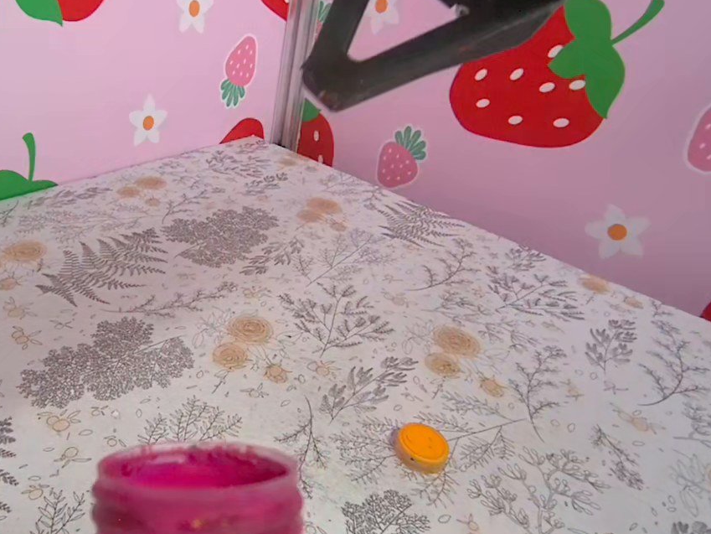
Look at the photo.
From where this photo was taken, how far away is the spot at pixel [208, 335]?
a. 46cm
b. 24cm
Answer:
a. 46cm
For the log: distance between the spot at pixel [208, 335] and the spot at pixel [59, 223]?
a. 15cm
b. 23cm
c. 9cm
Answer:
b. 23cm
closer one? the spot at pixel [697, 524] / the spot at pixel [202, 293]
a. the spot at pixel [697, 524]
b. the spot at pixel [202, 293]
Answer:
a. the spot at pixel [697, 524]
